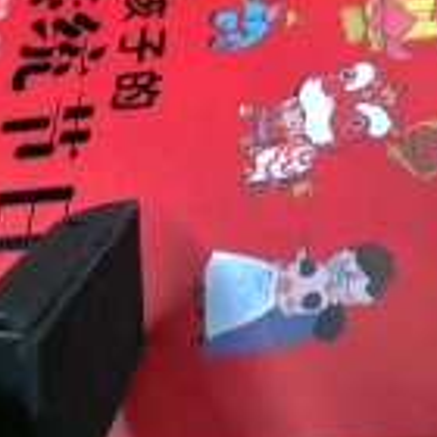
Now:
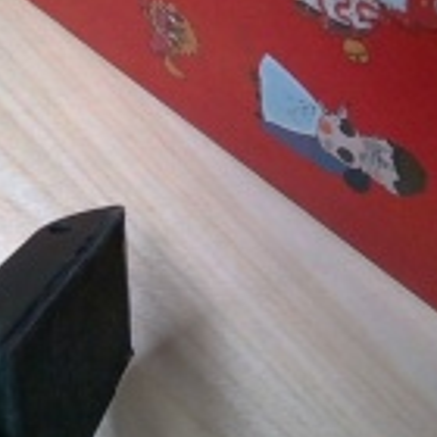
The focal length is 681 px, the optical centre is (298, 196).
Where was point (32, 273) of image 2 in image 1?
on the gripper
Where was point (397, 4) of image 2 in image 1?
moved
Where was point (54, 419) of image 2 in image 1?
on the gripper
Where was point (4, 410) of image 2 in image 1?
on the gripper
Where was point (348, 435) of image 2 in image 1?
out of view
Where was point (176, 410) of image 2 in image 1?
out of view
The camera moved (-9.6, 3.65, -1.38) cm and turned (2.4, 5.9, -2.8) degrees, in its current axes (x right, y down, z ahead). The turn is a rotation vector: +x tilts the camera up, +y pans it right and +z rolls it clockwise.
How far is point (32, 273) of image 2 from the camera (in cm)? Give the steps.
In image 1: it moves with the camera, so can't triangulate
Depth by eye ≈ 6.8 cm
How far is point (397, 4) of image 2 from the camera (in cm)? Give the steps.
In image 1: it moved, so can't triangulate
Depth by eye ≈ 6.4 cm
